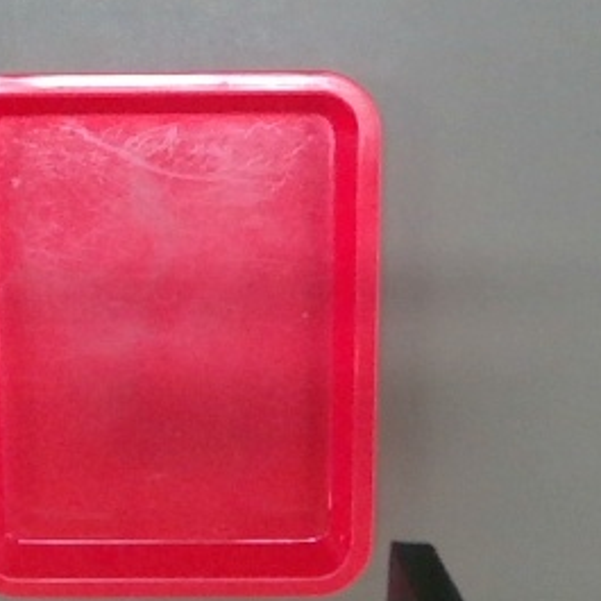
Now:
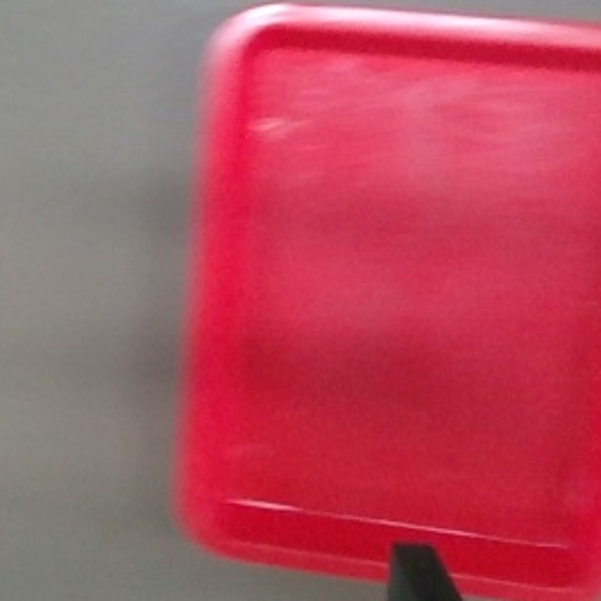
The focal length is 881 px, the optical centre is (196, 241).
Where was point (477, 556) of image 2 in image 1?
[248, 560]
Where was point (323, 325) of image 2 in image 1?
[79, 364]
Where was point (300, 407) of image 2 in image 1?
[69, 444]
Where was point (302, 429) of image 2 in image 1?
[74, 465]
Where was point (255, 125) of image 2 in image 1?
out of view
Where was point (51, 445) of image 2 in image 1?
out of view
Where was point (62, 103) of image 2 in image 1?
out of view
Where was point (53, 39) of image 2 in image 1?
out of view
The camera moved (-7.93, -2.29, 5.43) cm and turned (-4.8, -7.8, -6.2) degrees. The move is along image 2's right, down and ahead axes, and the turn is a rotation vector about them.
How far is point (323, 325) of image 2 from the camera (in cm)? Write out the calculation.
Same point in image 1: (79, 364)
Lens distortion: small
Without the rotation = (79, 364) rotated by (4.8, 7.8, 6.2) degrees = (191, 282)
Disparity in x = 191 − 323 = -132 px
Pixels from centre = 191 − 196 = -5 px
Depth = (focal length × move right − pixels from centre × move ahead) ÷ disparity = (881 × (-7.93) − (-5) × 5.43) ÷ (-132) = (-6986.33 − (-27.15)) ÷ (-132) = -6959.18 ÷ (-132) = 52.7 cm
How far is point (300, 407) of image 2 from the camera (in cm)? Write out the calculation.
Same point in image 1: (69, 444)
Lens distortion: small
Without the rotation = (69, 444) rotated by (4.8, 7.8, 6.2) degrees = (174, 358)
Disparity in x = 174 − 300 = -126 px
Pixels from centre = 174 − 196 = -22 px
Depth = (focal length × move right − pixels from centre × move ahead) ÷ disparity = (881 × (-7.93) − (-22) × 5.43) ÷ (-126) = (-6986.33 − (-119.46)) ÷ (-126) = -6866.87 ÷ (-126) = 54.5 cm
